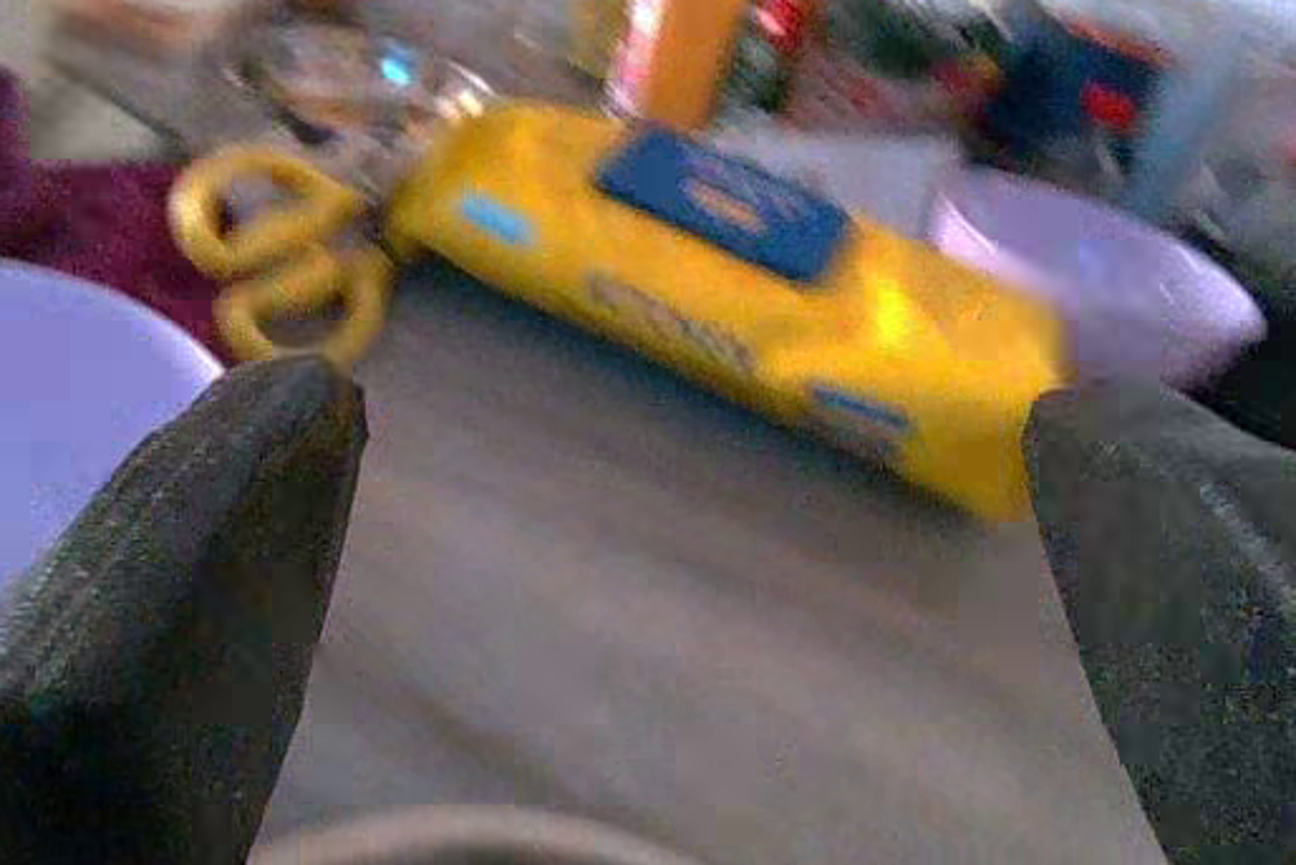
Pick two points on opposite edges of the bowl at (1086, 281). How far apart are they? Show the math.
True span: about 13.3 cm
Edge pixels: (943, 190), (1222, 367)
Apparent span = sqrt((1222 - 943)^2 + (367 - 190)^2) = 330 px
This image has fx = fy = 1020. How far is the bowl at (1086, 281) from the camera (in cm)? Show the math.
Distance = focal length * true span / apparent span = 1020 * 13.3 / 330 = 41.1 cm
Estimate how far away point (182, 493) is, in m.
0.070
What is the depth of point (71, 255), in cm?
28.5
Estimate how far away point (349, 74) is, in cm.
49.8
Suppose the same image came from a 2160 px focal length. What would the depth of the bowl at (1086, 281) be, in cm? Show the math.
Distance = focal length * true span / apparent span = 2160 * 13.3 / 330 = 87.1 cm
